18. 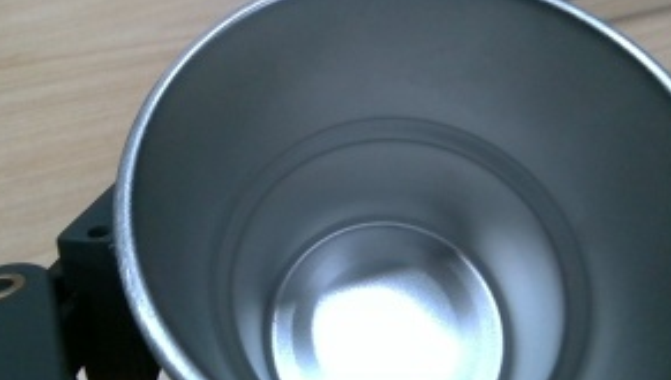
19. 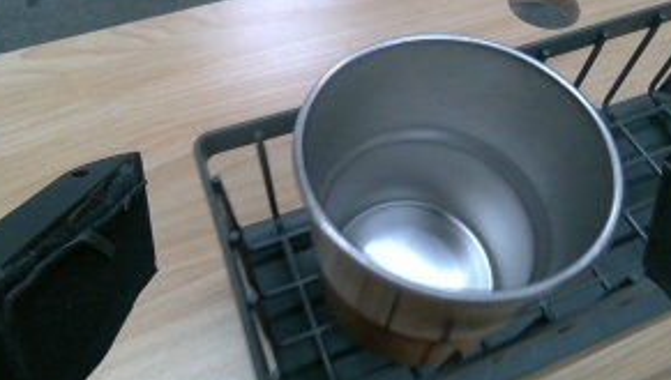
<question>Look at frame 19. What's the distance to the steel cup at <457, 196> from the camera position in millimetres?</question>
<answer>189 mm</answer>
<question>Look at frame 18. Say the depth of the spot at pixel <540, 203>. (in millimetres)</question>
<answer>90 mm</answer>
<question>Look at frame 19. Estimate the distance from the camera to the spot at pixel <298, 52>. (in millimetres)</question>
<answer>321 mm</answer>
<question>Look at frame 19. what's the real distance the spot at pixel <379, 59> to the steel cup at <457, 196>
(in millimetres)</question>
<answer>70 mm</answer>
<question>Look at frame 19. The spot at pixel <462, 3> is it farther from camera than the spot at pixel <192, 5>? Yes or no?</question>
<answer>no</answer>
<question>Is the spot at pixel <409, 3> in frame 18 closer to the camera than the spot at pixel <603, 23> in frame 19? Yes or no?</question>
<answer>yes</answer>
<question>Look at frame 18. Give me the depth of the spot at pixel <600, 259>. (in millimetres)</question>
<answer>79 mm</answer>
